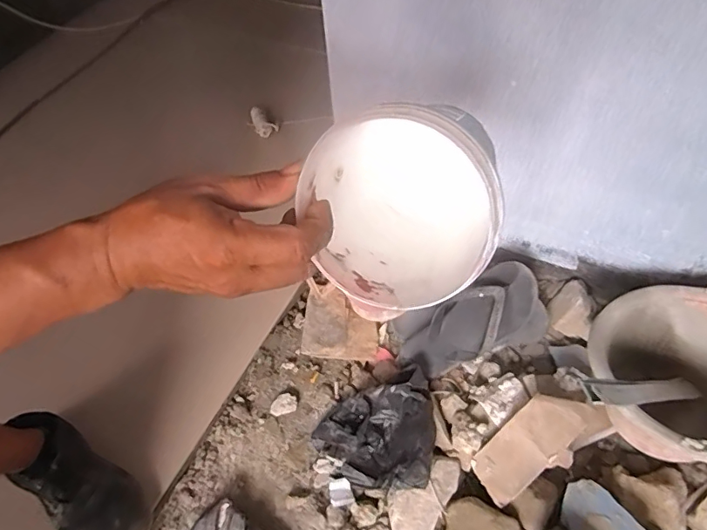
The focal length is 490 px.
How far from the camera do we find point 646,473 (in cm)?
73.3

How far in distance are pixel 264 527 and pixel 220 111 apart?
45.38 inches

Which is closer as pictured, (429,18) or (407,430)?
(429,18)

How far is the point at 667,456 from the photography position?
71.0 centimetres

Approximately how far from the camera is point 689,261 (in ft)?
2.481

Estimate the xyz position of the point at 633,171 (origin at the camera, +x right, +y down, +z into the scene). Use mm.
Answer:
(378, -127, 686)

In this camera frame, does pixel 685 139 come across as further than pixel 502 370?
No

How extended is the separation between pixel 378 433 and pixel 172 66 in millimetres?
1221

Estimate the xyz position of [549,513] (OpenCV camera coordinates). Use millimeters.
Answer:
(274, 349, 706)

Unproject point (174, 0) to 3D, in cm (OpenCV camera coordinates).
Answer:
(-57.8, -85.3, 157.3)

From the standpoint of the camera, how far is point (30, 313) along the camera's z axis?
27.0cm

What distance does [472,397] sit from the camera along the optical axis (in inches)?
31.23

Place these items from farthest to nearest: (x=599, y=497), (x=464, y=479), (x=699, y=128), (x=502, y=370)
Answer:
1. (x=502, y=370)
2. (x=464, y=479)
3. (x=599, y=497)
4. (x=699, y=128)

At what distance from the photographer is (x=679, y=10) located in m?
0.527

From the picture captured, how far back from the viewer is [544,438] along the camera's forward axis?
28.04 inches

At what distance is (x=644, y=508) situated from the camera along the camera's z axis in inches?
27.06

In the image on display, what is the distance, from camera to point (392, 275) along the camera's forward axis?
33.2 cm

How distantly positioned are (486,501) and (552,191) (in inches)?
18.44

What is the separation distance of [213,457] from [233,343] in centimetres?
19.0

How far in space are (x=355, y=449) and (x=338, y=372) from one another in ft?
0.454

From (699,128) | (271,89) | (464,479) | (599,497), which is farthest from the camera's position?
(271,89)

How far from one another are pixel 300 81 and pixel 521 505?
1.181m

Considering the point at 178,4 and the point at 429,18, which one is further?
the point at 178,4
